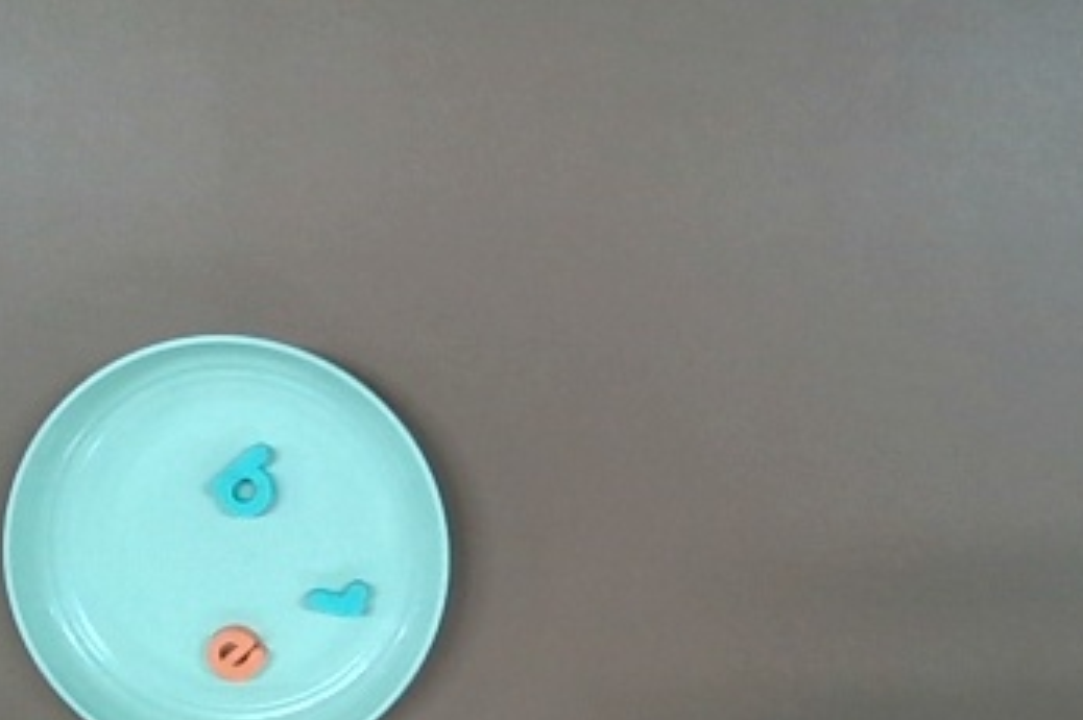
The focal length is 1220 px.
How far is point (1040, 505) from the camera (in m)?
0.55
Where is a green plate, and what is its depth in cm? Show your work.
Pixel: (151, 543)
Endpoints: (68, 397), (383, 711)
Apparent size = √((383 − 68)² + (711 − 397)²) = 445 px
Real size ≈ 19.9 cm
Distance = focal length × real size / apparent size = 1220 × 19.9 / 445 = 54.6 cm
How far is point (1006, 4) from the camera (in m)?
0.52
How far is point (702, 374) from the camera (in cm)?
54.5
